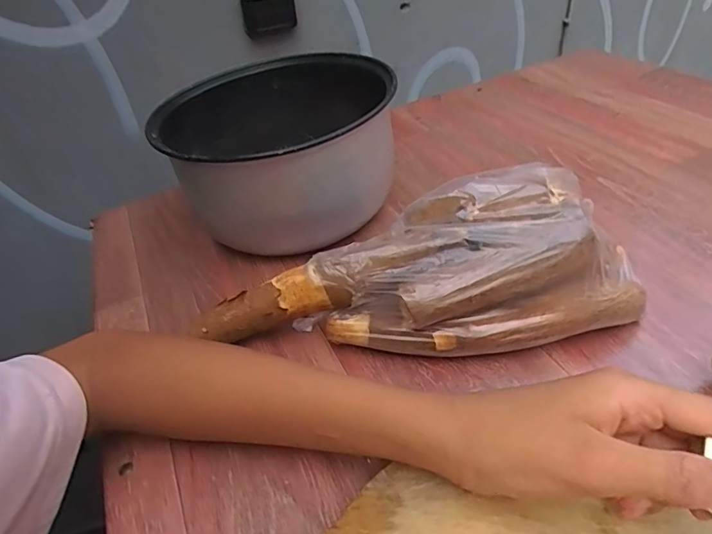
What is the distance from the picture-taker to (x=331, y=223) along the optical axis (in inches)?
17.51

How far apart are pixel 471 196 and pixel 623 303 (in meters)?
0.124

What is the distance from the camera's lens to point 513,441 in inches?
8.35

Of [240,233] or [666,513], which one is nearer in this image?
[666,513]

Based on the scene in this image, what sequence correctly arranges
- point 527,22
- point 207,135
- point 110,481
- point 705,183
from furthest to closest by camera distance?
1. point 527,22
2. point 207,135
3. point 705,183
4. point 110,481

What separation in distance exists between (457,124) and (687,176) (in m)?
0.254

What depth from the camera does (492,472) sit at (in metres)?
0.218

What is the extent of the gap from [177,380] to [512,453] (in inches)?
7.73

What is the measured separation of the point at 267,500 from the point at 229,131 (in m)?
0.420

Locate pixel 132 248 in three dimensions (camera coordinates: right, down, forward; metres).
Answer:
(-0.252, -0.021, 0.539)

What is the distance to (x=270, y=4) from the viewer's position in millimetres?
780

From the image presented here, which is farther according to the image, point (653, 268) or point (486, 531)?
point (653, 268)

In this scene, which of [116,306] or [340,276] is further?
[116,306]

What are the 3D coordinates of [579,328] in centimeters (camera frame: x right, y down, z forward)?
(15.2, 4.2, 32.6)

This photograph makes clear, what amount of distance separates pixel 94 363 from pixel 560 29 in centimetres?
101.0

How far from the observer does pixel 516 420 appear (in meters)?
0.215

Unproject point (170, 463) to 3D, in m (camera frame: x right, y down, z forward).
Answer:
(-0.124, 0.131, 0.320)

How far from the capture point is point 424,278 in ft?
1.048

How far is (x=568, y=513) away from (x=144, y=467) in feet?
0.857

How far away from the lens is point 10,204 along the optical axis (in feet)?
2.831

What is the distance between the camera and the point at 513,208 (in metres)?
0.332

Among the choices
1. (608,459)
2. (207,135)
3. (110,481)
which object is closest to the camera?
(608,459)

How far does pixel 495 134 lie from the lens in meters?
0.582
